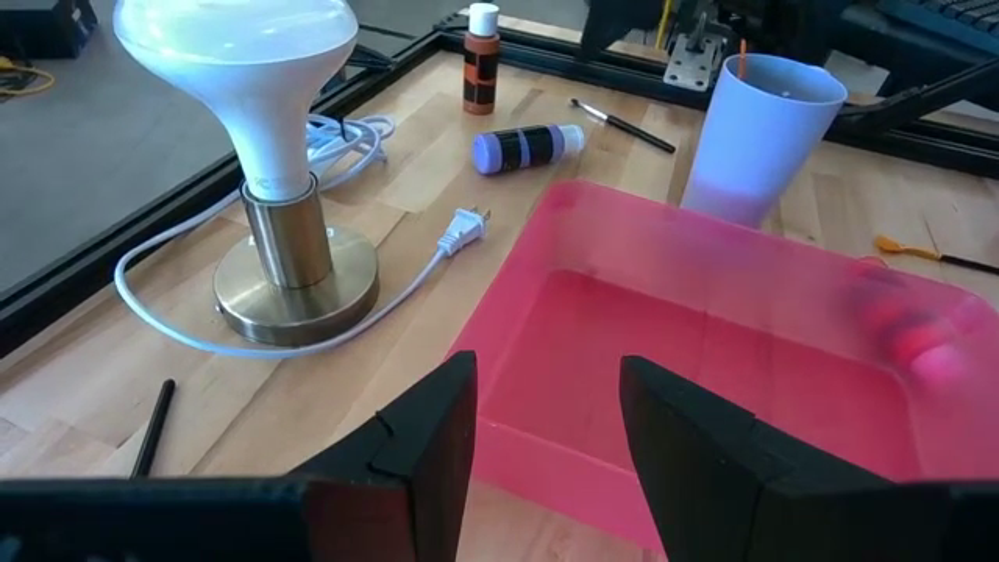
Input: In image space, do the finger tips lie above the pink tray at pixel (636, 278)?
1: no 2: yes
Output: 1
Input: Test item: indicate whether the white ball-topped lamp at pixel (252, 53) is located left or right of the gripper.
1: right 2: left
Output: 2
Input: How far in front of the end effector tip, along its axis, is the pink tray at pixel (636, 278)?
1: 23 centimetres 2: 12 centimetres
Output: 1
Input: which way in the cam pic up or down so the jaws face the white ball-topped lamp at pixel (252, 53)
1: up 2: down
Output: 1
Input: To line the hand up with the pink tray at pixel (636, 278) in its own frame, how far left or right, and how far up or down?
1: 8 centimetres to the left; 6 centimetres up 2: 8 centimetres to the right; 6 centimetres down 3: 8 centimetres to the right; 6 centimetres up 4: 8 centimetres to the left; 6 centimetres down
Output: 2
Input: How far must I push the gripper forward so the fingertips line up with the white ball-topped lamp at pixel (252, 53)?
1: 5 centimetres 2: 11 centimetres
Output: 2
